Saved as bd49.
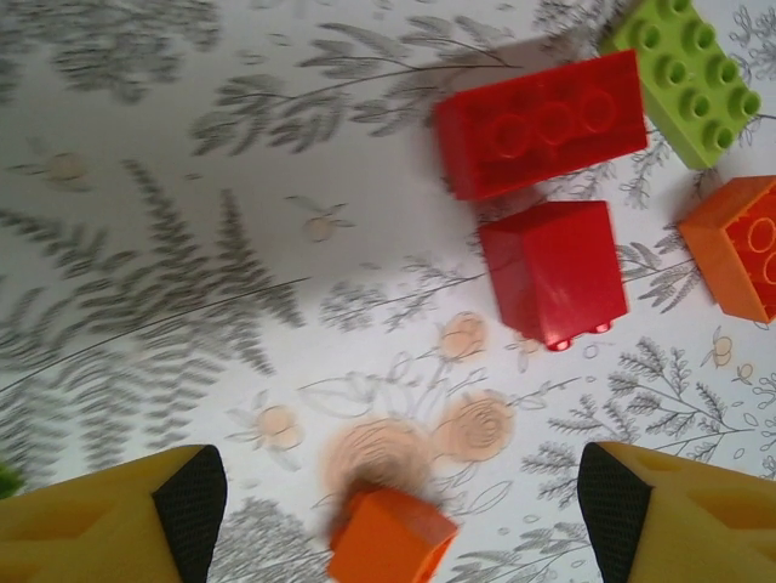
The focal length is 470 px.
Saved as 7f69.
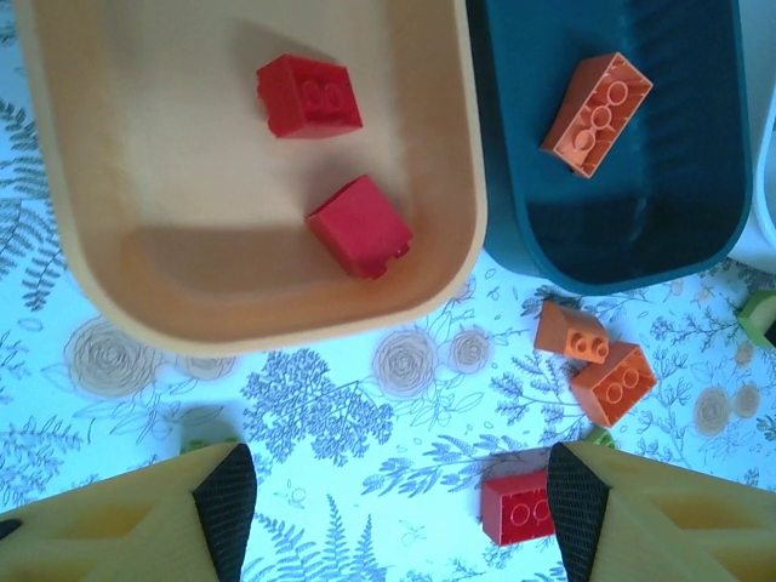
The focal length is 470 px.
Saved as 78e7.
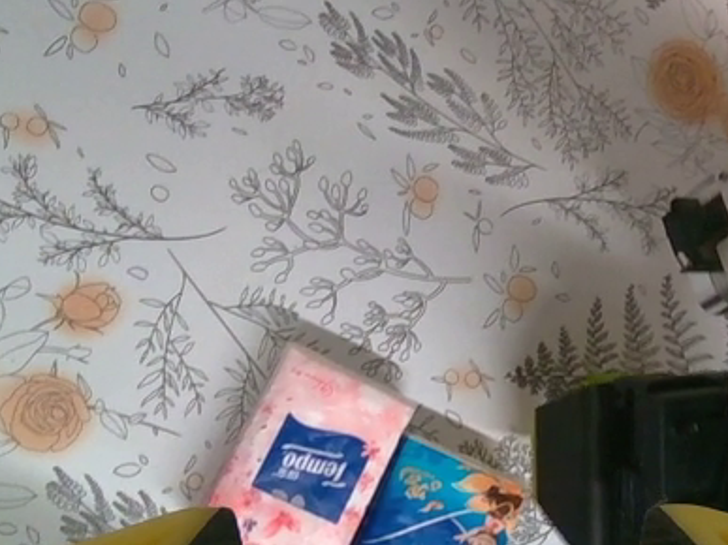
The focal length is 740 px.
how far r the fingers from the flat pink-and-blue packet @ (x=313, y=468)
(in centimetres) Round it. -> 17
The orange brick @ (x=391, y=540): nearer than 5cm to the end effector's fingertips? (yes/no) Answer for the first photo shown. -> no
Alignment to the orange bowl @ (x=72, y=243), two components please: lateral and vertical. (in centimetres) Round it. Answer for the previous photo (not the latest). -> left by 11, then up by 2
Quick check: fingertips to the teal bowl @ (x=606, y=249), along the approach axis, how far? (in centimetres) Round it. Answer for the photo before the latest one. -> 22
